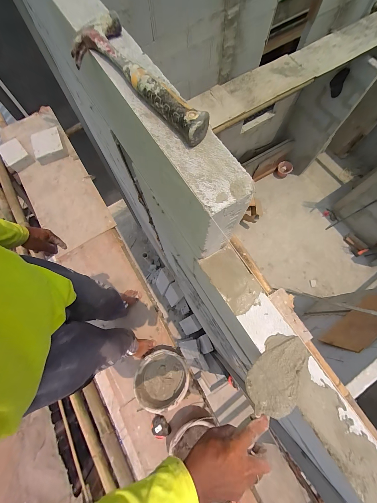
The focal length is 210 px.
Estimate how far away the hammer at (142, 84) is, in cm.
30.1
